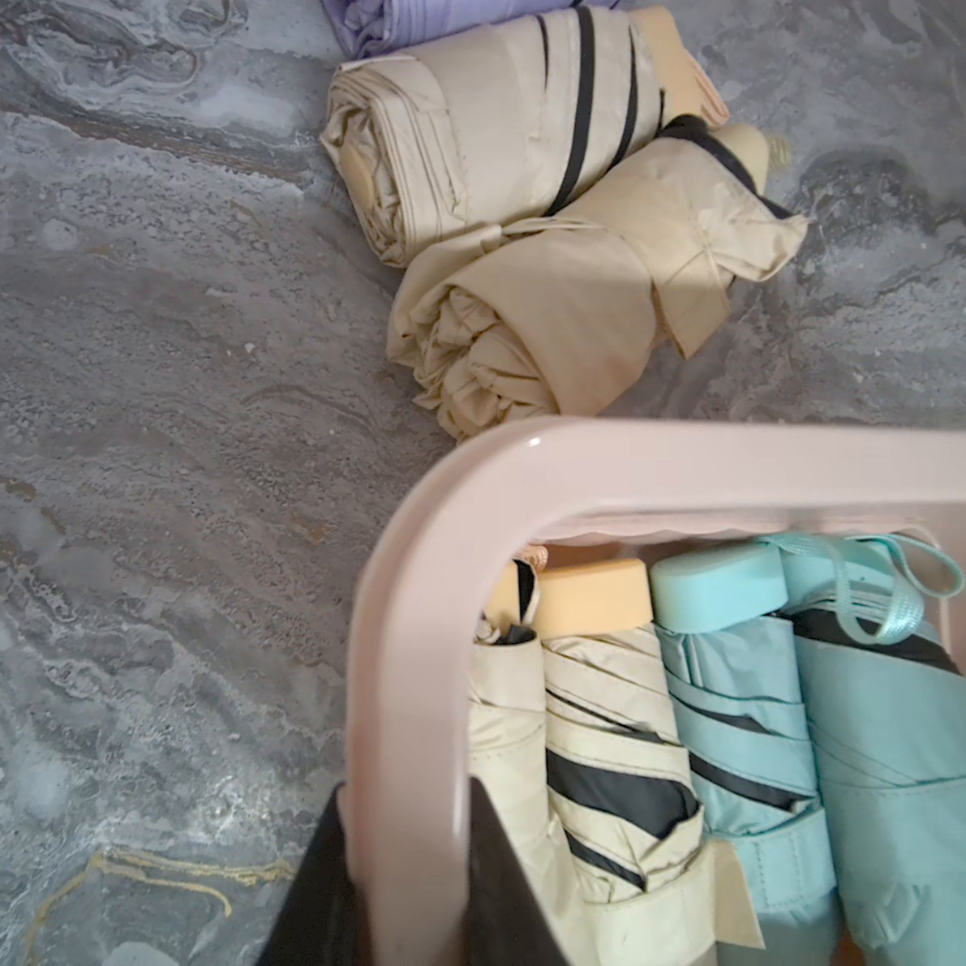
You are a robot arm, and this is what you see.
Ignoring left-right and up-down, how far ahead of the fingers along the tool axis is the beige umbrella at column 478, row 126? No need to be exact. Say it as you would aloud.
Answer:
Fifteen centimetres
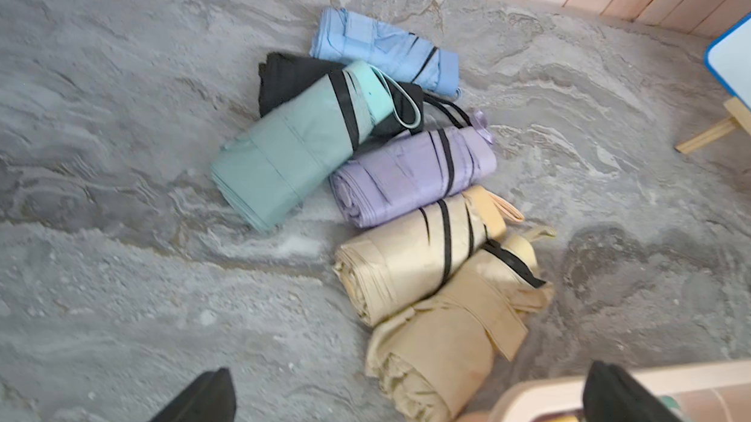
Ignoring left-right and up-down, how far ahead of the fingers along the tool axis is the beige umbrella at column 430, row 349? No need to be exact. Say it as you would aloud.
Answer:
Thirteen centimetres
